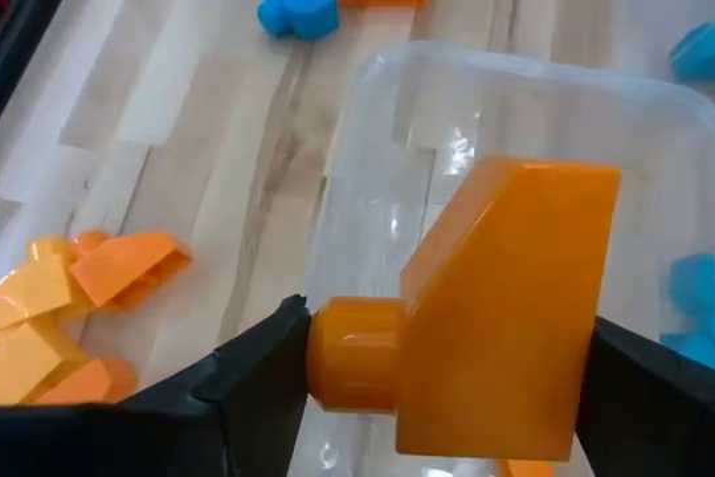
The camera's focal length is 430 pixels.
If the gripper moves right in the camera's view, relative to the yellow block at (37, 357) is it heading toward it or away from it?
Away from it.

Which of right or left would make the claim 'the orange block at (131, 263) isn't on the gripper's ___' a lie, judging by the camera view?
Left.

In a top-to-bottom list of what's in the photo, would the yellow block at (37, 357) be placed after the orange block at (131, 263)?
Yes.

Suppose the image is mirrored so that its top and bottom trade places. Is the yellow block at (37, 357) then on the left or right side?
Left.

